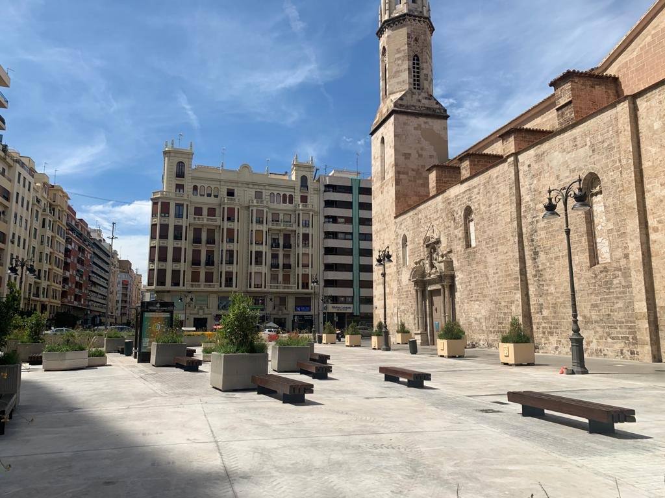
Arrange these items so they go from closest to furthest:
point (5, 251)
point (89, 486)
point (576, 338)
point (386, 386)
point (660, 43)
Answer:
1. point (89, 486)
2. point (386, 386)
3. point (576, 338)
4. point (660, 43)
5. point (5, 251)

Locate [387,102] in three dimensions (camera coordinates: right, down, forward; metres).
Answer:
(4.63, -12.41, 39.59)

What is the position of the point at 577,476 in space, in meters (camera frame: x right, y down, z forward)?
(2.40, 2.24, 4.60)

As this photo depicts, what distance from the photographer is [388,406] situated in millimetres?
8625

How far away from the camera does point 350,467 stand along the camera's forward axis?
4.86 meters

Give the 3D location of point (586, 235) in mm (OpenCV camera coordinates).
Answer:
(10497, -550, 19375)

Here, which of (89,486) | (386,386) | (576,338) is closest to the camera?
(89,486)

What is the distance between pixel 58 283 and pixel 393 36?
62.4 m

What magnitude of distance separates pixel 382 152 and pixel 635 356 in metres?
27.5

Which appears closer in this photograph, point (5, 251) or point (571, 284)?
point (571, 284)

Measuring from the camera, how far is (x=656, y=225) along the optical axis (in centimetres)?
1662

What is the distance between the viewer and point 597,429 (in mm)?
6535

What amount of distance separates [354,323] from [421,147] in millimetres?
15511

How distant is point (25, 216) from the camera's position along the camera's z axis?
5825cm

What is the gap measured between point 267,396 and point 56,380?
21.7 ft

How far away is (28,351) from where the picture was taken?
18.0 meters

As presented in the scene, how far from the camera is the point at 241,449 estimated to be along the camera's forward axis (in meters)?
5.50

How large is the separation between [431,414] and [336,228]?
6106 centimetres

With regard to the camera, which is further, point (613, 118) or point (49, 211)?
point (49, 211)

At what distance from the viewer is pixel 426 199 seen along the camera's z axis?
108 feet

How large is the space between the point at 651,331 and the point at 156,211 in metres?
55.5

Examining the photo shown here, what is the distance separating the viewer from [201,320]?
59.4 m

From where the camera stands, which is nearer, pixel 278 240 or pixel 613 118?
pixel 613 118
